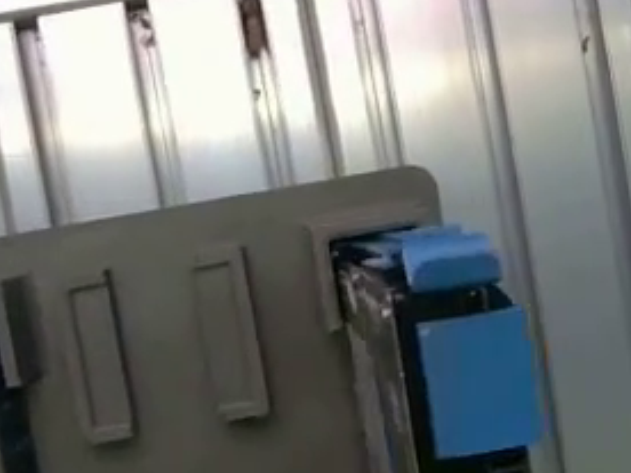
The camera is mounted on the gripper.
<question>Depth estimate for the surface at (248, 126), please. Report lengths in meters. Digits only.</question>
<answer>0.327</answer>
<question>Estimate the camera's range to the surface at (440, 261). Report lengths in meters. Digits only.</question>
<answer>0.165</answer>
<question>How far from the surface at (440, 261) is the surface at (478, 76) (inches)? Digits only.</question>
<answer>7.0</answer>
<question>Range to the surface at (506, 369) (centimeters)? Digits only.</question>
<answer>17.0</answer>
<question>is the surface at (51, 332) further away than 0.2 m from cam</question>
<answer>yes</answer>
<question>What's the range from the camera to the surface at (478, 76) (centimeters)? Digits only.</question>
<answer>32.9</answer>
